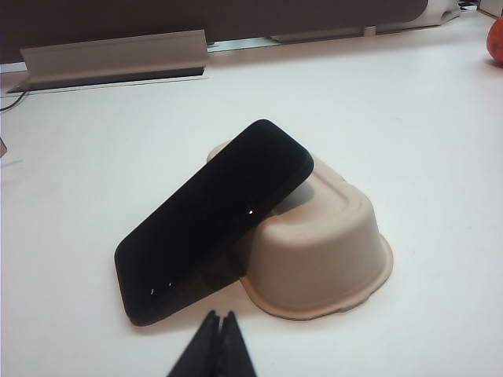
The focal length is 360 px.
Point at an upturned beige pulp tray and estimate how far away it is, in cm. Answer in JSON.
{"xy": [322, 251], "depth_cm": 22.2}
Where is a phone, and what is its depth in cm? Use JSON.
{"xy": [208, 220], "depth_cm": 24.8}
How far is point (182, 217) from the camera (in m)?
0.261
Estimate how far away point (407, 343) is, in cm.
21.5
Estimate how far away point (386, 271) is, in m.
0.251
